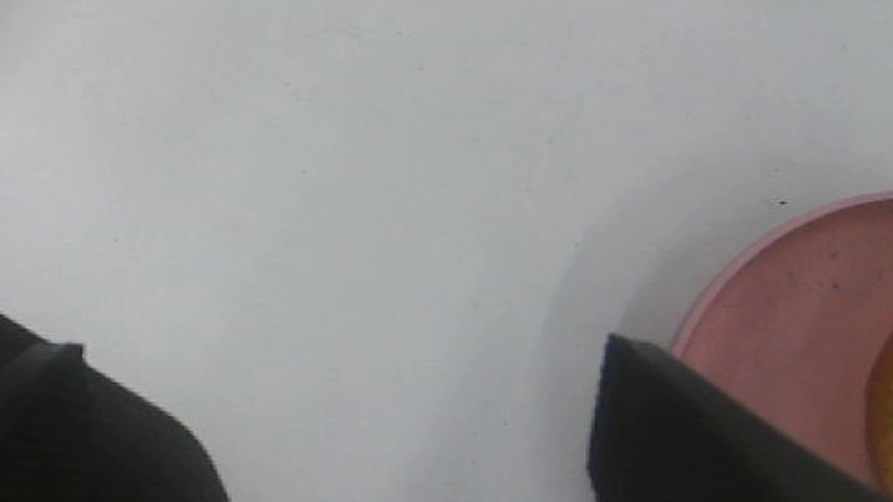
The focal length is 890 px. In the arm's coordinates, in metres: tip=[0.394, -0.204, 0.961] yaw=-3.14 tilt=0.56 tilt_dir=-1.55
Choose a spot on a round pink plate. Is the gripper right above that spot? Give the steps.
Round pink plate: pixel (790, 327)
Going straight down, the gripper lands at: (332, 372)
Offset right in the image ≈ 0.166 m
Offset up in the image ≈ 0.017 m
Image right, in the arm's axes = (cos(yaw), sin(yaw)) = (cos(-3.14), sin(-3.14)) = (-1.000, -0.002)
Image up, in the arm's axes = (-sin(yaw), cos(yaw)) = (0.002, -1.000)
Move = offset right × image right + offset up × image up = 0.166 × (-1.000, -0.002) + 0.017 × (0.002, -1.000) = (-0.166, -0.017) m
Goal = tip + move = (0.394, -0.204) + (-0.166, -0.017) = (0.228, -0.221) m
Distance to move = √((-0.166)² + (-0.017)²) = 0.167 m
Lined up (within 0.02 m)? 0.167 ≥ 0.02, so no
